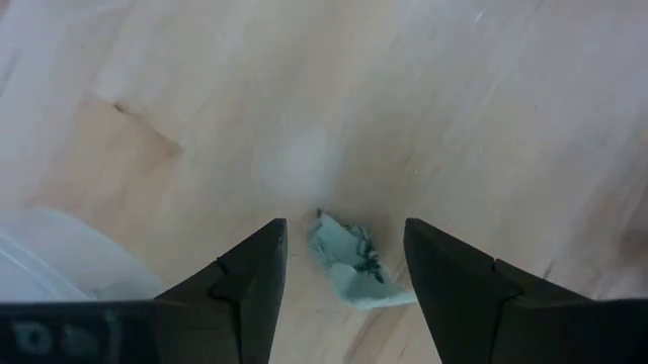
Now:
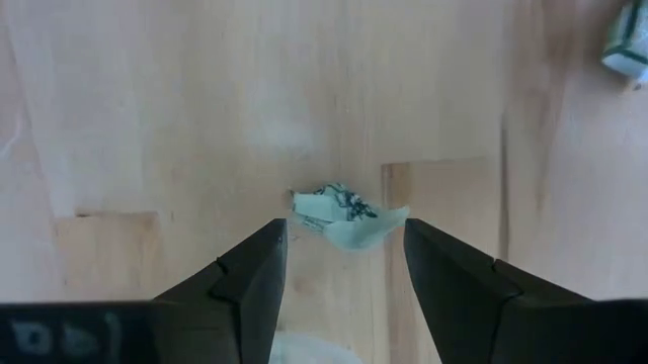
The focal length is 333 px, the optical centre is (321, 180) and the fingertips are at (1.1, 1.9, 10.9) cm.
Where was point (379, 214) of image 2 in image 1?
[386, 282]
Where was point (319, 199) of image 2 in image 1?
[343, 234]
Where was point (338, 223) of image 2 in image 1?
[345, 267]
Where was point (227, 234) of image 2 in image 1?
[230, 214]
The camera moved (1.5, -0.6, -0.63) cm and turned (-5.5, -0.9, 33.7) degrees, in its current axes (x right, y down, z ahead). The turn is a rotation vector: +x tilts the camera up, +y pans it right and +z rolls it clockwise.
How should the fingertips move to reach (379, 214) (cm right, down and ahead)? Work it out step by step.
In image 1: (386, 282)
Lens distortion: small
Corrected for the turn = (386, 282) rotated by (5.5, 0.9, -33.7) degrees = (426, 197)
Disparity in x = 426 − 379 = 47 px
Pixels from centre = 426 − 321 = 105 px
Depth = (focal length × move right − pixels from centre × move ahead) ÷ disparity = (333 × 1.5 − 105 × (-0.63)) ÷ 47 = (499.5 − (-66.15)) ÷ 47 = 565.65 ÷ 47 = 12.0 cm
Right of the camera = (x − centre x) × depth ÷ focal length = (379 − 321) × 12.0 ÷ 333 = 2.1 cm
Down from the camera = (y − centre y) × depth ÷ focal length = (214 − 180) × 12.0 ÷ 333 = 1.2 cm
From the fingertips = (right, down, depth) − fingertips = (2.1, 1.2, 12.0) − (1.1, 1.9, 10.9) = (1.0, -0.7, 1.1) cm
Would closing now pinch that exact spot? maybe
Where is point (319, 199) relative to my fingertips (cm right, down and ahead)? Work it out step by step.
In image 1: (343, 234)
Lens distortion: small
Corrected for the turn = (343, 234) rotated by (5.5, 0.9, -33.7) degrees = (365, 181)
Disparity in x = 365 − 319 = 46 px
Pixels from centre = 365 − 321 = 44 px
Depth = (focal length × move right − pixels from centre × move ahead) ÷ disparity = (333 × 1.5 − 44 × (-0.63)) ÷ 46 = (499.5 − (-27.72)) ÷ 46 = 527.22 ÷ 46 = 11.5 cm
Right of the camera = (x − centre x) × depth ÷ focal length = (319 − 321) × 11.5 ÷ 333 = -0.1 cm
Down from the camera = (y − centre y) × depth ÷ focal length = (199 − 180) × 11.5 ÷ 333 = 0.7 cm
From the fingertips = (right, down, depth) − fingertips = (-0.1, 0.7, 11.5) − (1.1, 1.9, 10.9) = (-1.2, -1.2, 0.6) cm
Would closing now pinch that exact spot? maybe
